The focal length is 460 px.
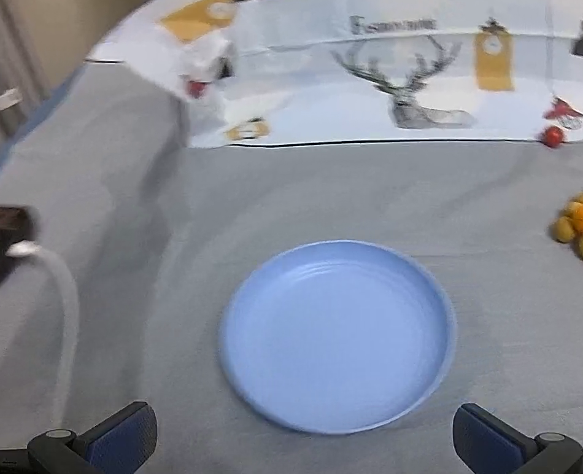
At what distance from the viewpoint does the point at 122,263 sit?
0.403 meters

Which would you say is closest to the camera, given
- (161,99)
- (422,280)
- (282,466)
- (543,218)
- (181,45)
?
(282,466)

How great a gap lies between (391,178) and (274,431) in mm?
333

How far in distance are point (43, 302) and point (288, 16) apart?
21.08 inches

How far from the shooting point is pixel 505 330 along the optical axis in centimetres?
37.3

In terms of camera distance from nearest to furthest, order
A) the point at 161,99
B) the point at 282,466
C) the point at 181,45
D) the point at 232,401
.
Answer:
the point at 282,466, the point at 232,401, the point at 161,99, the point at 181,45

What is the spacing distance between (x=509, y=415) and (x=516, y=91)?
527mm

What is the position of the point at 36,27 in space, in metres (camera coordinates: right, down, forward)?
(-0.581, -0.500, 0.854)

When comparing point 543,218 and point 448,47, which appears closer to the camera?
point 543,218

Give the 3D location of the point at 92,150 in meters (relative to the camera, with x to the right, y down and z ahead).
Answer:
(-0.193, -0.088, 0.413)

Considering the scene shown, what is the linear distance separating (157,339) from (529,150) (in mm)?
513

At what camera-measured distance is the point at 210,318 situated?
42.4 cm

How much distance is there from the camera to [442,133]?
0.596m

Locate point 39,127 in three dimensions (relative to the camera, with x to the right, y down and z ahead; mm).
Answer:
(-263, -122, 420)

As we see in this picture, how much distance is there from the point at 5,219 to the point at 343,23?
0.534m

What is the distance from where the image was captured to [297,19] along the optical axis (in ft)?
2.088

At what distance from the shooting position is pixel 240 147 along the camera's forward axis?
2.018ft

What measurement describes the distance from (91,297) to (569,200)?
52.1cm

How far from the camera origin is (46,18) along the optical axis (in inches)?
32.94

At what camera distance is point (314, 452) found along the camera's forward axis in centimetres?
31.9

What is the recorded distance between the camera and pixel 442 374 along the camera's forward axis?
0.333 m

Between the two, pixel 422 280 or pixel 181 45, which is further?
pixel 181 45
